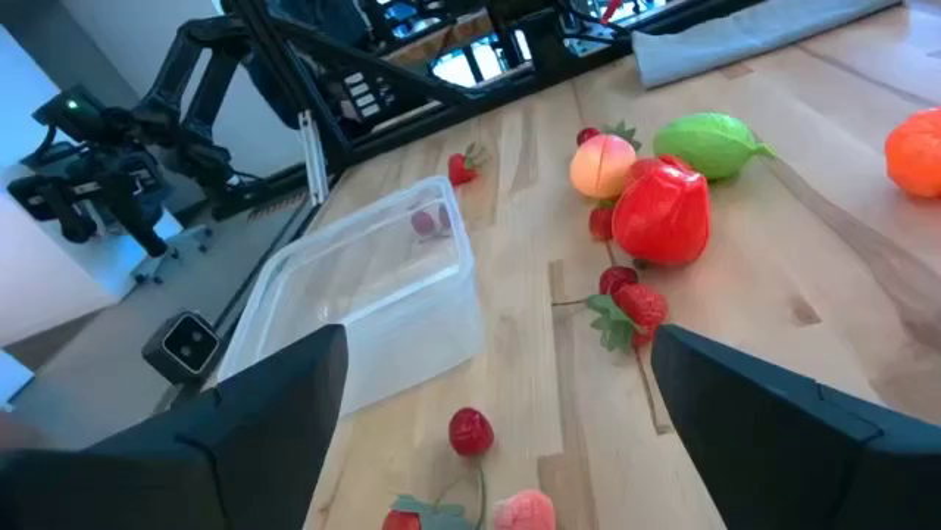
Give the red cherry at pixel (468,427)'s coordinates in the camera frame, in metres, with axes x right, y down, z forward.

0.000, 0.083, 0.242

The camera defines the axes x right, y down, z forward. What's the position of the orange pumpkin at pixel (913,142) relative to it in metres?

0.235, -0.064, 0.250

